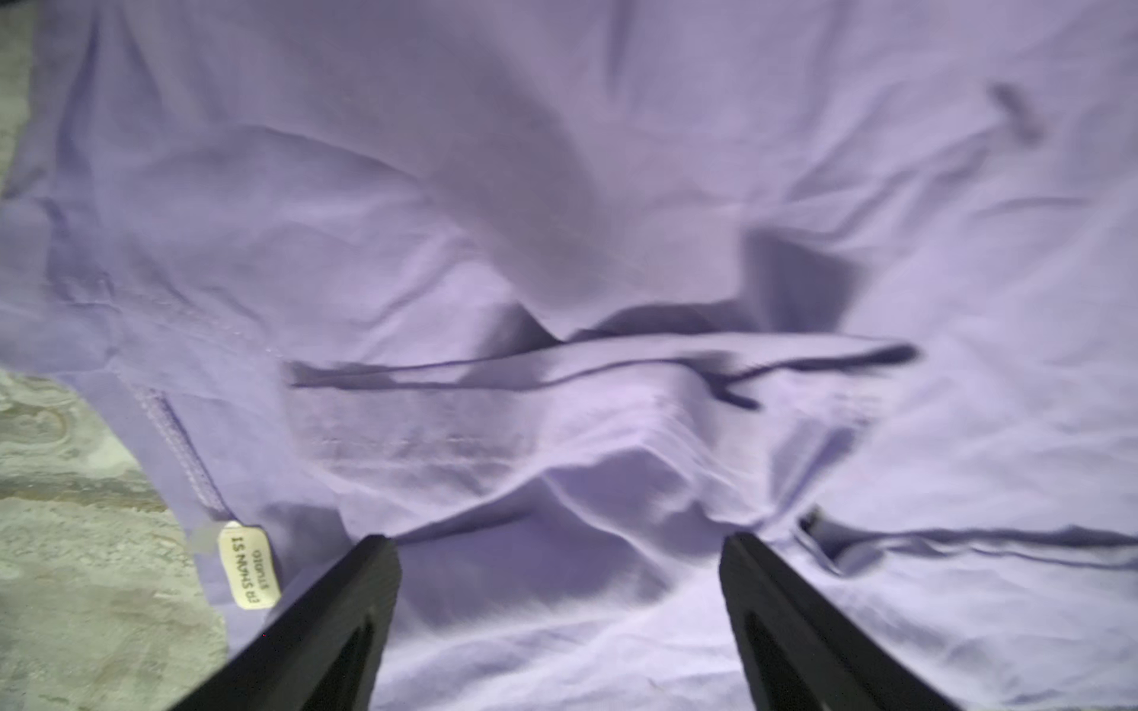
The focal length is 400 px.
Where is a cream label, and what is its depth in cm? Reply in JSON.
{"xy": [249, 566], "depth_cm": 16.0}
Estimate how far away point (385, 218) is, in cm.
11.2
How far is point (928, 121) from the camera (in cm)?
11.0
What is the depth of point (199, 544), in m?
0.153
